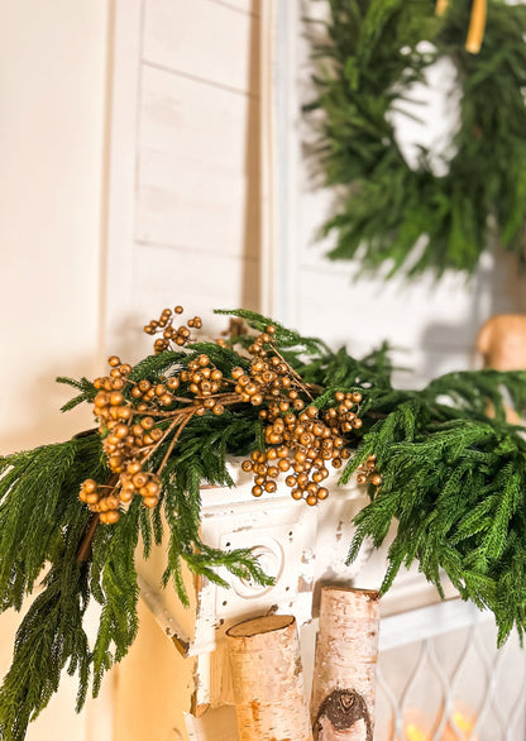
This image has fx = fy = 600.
[request] How wide is the birch log at (x=345, y=665) where the fingers would close on it?
[reply] 77 millimetres
[request] Tell me the distance from the viewpoint to the brown twig at (x=87, y=540).
[reply] 745 millimetres
[request] How wide is the brown twig at (x=87, y=540) where the fingers would close on it?
[reply] 11 millimetres
